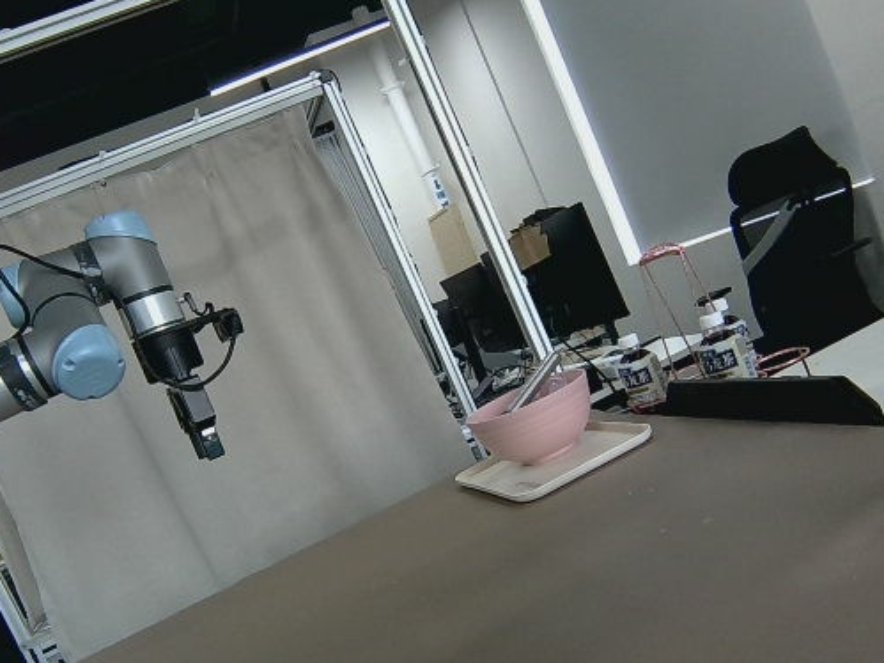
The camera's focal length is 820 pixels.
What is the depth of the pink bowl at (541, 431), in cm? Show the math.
Actual span ~ 16.7 cm
Edges: (481, 443), (588, 405)
Span in pixels = sqrt((588 - 481)**2 + (443 - 405)**2) = 114 px
Depth = focal length * actual span / span in pixels = 820 * 16.7 / 114 = 120.1 cm
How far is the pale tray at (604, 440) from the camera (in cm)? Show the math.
Actual span ~ 25.4 cm
Edges: (478, 490), (650, 429)
Span in pixels = sqrt((650 - 478)**2 + (490 - 429)**2) = 182 px
Depth = focal length * actual span / span in pixels = 820 * 25.4 / 182 = 114.4 cm
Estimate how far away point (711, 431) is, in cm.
100.9
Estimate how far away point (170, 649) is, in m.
1.121
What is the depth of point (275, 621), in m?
1.039
